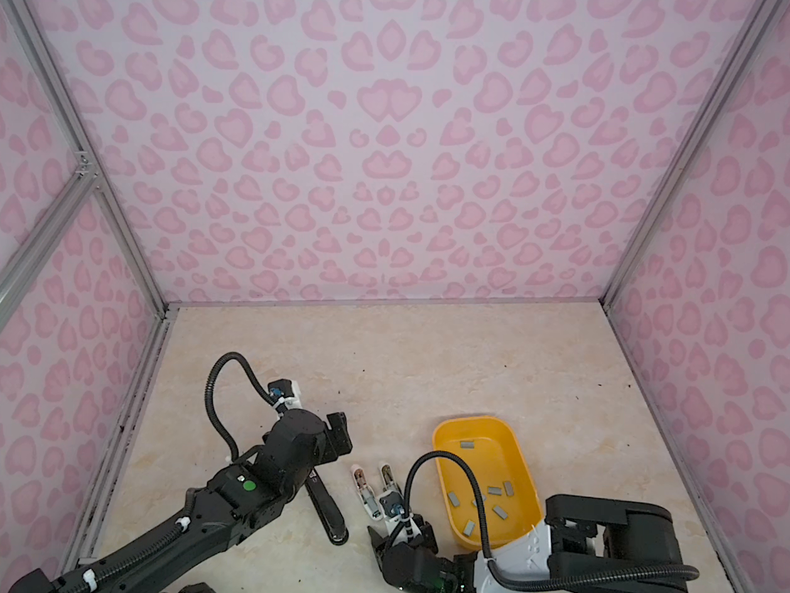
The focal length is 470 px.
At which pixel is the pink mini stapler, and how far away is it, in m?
(357, 471), 0.869 m
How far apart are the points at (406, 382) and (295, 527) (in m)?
0.399
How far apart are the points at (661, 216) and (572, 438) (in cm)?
53.4
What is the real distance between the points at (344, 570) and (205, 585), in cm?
24.2
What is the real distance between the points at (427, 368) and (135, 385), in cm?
70.1
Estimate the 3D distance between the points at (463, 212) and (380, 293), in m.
0.305
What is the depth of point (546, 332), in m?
1.185
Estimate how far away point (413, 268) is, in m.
1.187
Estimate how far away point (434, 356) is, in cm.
112.9
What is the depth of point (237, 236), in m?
1.115
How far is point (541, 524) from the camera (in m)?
0.525
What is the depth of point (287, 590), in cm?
80.3
